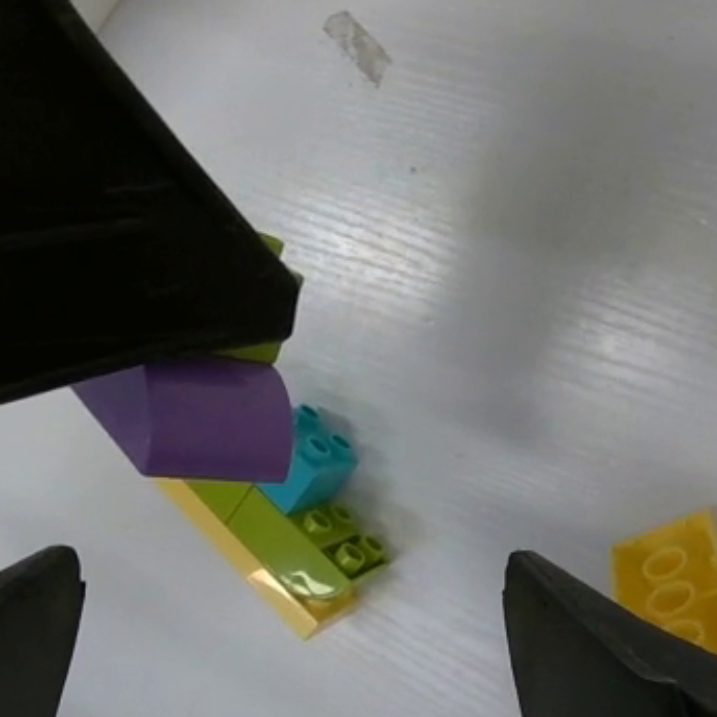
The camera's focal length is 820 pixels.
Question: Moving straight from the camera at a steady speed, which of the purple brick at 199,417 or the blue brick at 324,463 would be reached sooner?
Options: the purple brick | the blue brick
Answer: the purple brick

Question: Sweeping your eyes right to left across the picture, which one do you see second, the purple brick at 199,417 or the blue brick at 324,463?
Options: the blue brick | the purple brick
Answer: the purple brick

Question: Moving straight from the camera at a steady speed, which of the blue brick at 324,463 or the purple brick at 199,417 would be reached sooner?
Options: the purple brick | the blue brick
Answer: the purple brick

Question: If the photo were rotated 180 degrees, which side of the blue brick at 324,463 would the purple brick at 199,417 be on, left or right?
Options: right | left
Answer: right

